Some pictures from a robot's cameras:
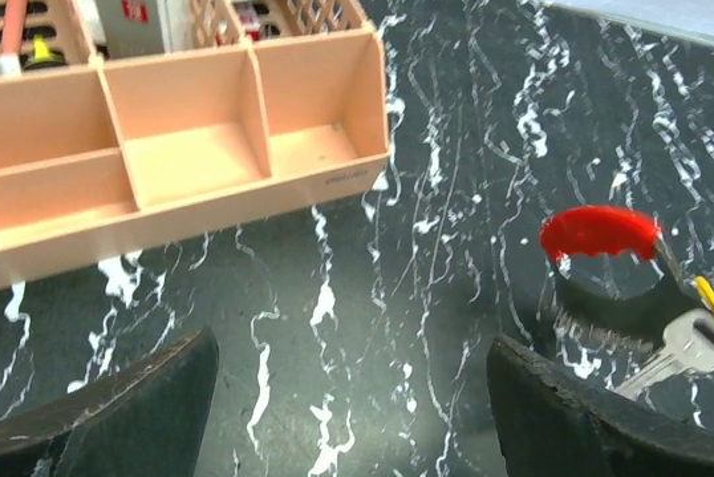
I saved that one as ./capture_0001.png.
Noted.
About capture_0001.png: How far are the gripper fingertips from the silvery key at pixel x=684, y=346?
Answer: roughly 17.7 centimetres
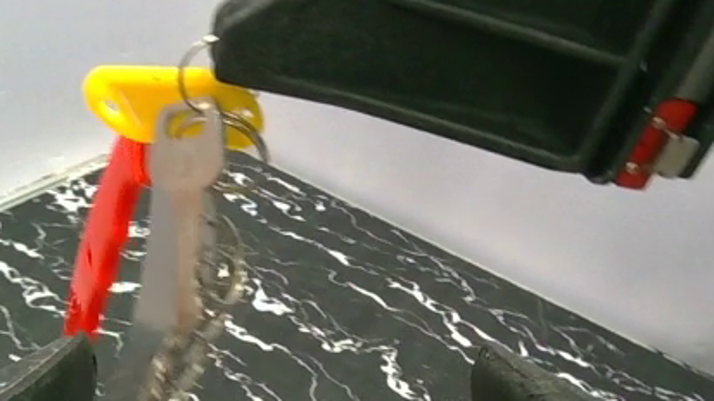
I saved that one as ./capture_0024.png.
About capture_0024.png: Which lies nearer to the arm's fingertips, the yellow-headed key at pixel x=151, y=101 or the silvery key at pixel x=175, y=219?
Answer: the silvery key
